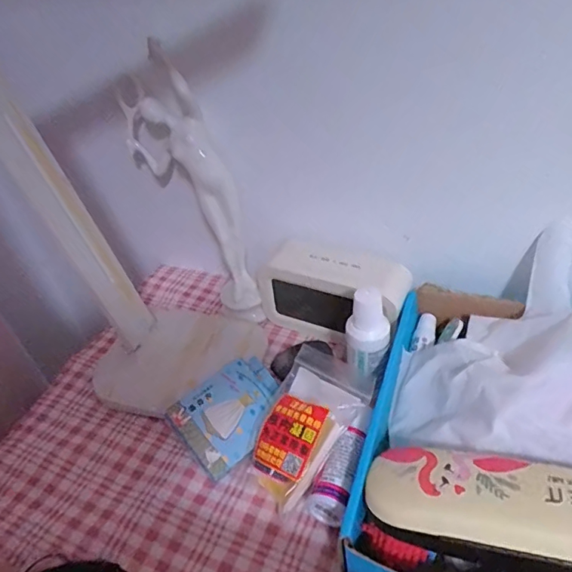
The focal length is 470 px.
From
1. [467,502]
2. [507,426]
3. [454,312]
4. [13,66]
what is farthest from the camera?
[454,312]

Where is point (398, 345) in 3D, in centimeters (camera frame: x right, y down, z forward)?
(8.6, 4.6, 35.8)

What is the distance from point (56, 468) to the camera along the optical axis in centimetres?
37.8

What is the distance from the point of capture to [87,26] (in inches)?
14.69

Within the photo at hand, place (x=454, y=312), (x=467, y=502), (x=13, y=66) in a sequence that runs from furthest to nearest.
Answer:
(x=454, y=312) > (x=13, y=66) > (x=467, y=502)

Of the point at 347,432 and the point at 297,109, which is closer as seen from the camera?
the point at 347,432

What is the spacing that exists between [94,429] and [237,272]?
185mm

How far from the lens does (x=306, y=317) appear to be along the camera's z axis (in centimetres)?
45.1

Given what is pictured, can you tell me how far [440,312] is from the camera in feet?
1.307

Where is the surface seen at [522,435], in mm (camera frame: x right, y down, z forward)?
(146, 92, 289)

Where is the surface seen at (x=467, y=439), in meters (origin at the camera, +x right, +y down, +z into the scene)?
(0.116, 0.099, 0.302)

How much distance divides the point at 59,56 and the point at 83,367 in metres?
0.271

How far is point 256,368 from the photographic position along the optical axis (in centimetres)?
39.9

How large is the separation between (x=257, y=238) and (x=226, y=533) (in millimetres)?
253

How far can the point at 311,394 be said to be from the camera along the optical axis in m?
0.358

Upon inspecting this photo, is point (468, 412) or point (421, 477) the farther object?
point (468, 412)

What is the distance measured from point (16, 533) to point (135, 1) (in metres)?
0.449

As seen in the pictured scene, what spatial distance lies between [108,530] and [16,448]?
0.412 ft

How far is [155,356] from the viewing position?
42.2 cm

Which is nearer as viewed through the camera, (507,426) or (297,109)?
(507,426)

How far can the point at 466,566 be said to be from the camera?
282 millimetres

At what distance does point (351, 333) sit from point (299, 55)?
0.764 ft

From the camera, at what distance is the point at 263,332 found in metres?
0.458
